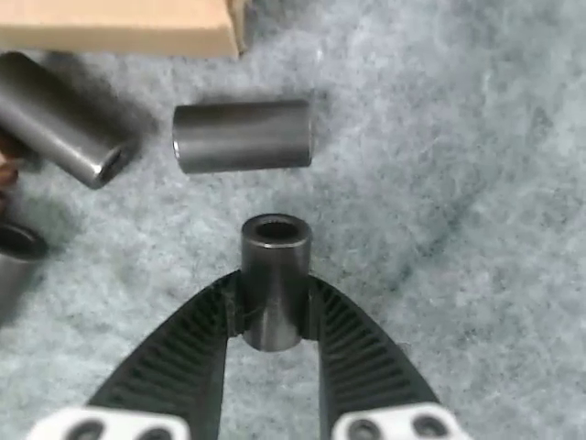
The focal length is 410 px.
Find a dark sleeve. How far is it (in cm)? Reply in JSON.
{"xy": [274, 265], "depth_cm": 10.3}
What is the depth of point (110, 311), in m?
0.124
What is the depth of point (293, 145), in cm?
10.4
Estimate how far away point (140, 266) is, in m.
0.123
